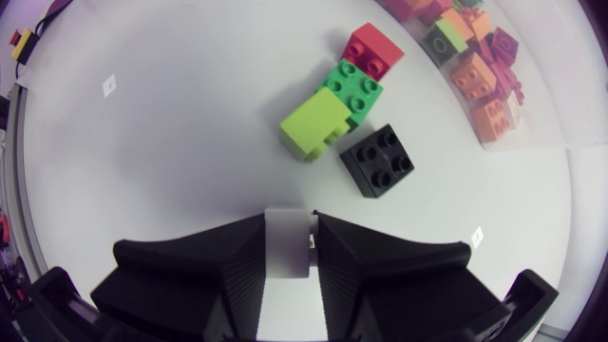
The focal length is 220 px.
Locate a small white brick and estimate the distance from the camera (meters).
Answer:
(288, 249), 0.088 meters

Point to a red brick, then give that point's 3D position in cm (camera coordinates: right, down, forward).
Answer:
(373,49), at (4.6, -6.5, 11.0)

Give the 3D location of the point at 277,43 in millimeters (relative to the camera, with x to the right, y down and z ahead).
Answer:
(-13, -85, 140)

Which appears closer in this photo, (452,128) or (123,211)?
(123,211)

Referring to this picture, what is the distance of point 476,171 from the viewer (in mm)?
139

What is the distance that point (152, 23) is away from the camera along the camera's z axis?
0.452 ft

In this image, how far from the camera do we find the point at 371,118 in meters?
0.14

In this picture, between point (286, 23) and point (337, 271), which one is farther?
point (286, 23)

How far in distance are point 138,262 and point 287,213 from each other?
0.07 metres

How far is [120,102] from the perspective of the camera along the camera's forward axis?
0.13m

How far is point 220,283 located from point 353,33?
13.5 centimetres

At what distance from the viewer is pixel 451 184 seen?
0.14 m

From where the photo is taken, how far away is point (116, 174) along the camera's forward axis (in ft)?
0.39

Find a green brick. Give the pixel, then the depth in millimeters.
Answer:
(354,90), 117 millimeters

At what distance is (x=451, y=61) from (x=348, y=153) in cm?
12.4

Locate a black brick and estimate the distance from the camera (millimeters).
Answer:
[377,159], 113 millimeters

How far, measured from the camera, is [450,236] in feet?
0.42

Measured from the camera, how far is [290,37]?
142mm

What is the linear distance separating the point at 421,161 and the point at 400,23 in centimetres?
12.7

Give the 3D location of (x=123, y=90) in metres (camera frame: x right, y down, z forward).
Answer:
(-0.138, -0.056, 0.127)

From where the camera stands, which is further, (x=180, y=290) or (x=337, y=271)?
(x=337, y=271)

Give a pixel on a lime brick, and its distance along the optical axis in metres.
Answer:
(313, 123), 0.101 metres
